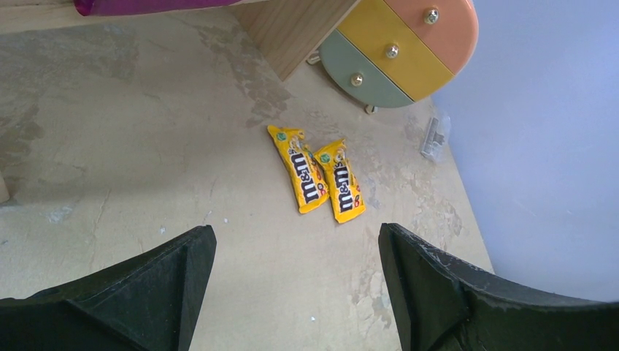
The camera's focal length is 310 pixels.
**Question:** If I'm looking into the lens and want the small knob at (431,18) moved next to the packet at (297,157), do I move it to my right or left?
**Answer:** right

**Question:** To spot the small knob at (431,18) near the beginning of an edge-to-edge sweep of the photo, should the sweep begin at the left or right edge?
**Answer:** right

